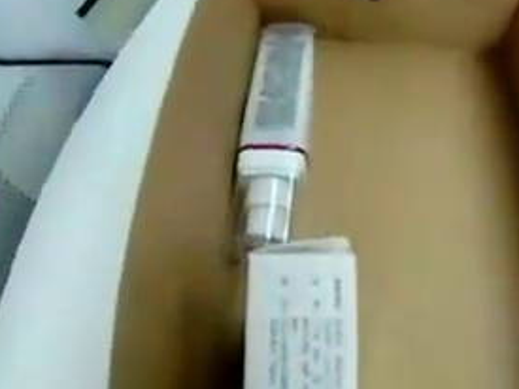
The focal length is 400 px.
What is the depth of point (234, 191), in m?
0.157
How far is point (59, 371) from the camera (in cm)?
15.6
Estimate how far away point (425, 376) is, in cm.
14.6
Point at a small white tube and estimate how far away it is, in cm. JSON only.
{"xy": [272, 148], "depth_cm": 15.4}
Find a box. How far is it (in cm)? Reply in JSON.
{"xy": [502, 170], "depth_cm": 17.7}
